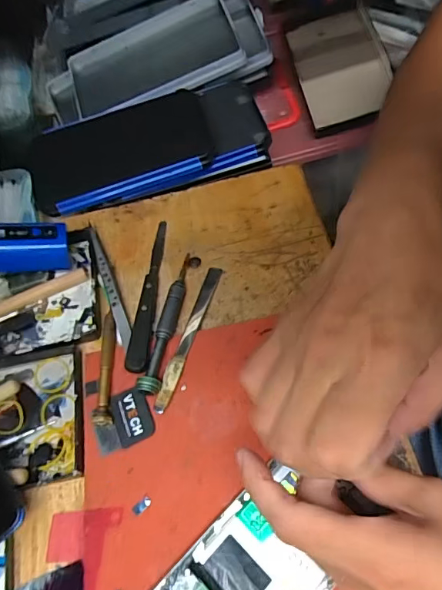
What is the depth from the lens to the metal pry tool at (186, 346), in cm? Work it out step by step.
Edges: (215, 267), (157, 414)
Real span across the view ≈ 12.3 cm
Apparent span = √((215 − 157)² + (414 − 267)²) = 158 px
Focal length ≈ 440 px
Distance from the camera = focal length × real span ÷ apparent span = 440 × 12.3 ÷ 158 = 34.3 cm
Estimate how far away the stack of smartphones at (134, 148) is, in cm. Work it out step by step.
Edges: (32, 179), (263, 116)
Real span across the view ≈ 23.5 cm
Apparent span = √((263 − 32)² + (179 − 116)²) = 239 px
Distance from the camera = focal length × real span ÷ apparent span = 440 × 23.5 ÷ 239 = 43.3 cm
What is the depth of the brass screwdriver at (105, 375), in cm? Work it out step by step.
Edges: (108, 312), (101, 425)
Real span across the view ≈ 8.5 cm
Apparent span = √((108 − 101)² + (425 − 312)²) = 113 px
Distance from the camera = focal length × real span ÷ apparent span = 440 × 8.5 ÷ 113 = 33.1 cm
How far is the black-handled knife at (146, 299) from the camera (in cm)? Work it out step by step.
Edges: (166, 222), (132, 373)
Real span across the view ≈ 12.6 cm
Apparent span = √((166 − 132)² + (373 − 222)²) = 155 px
Distance from the camera = focal length × real span ÷ apparent span = 440 × 12.6 ÷ 155 = 35.8 cm
